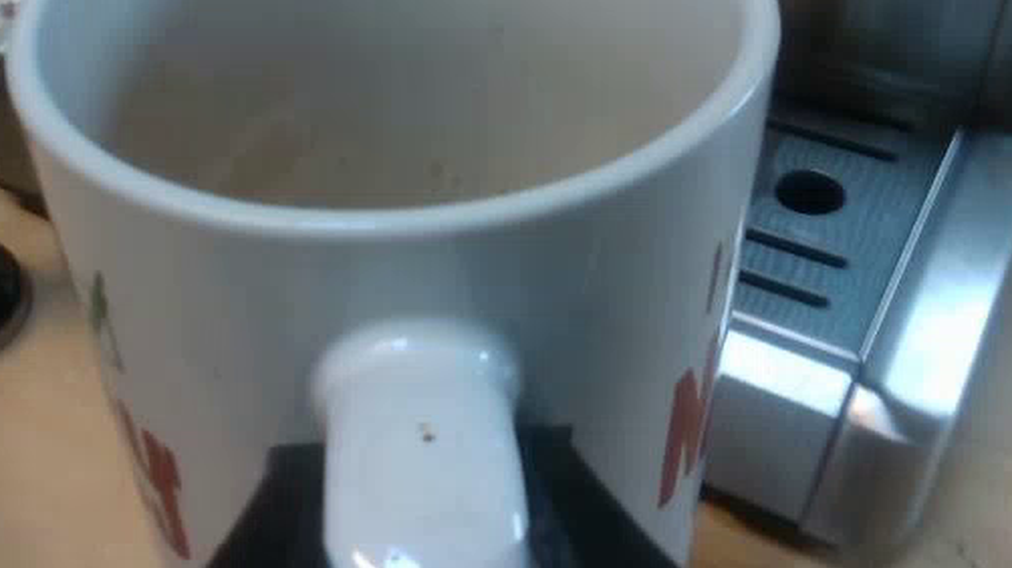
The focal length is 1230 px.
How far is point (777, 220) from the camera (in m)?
0.34
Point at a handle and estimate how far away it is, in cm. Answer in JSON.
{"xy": [424, 492], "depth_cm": 9.4}
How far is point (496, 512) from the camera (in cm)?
9.3
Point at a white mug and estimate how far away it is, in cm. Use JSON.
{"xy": [394, 119], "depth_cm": 18.3}
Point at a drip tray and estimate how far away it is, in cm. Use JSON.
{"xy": [881, 226], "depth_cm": 33.5}
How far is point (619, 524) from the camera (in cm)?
9.1
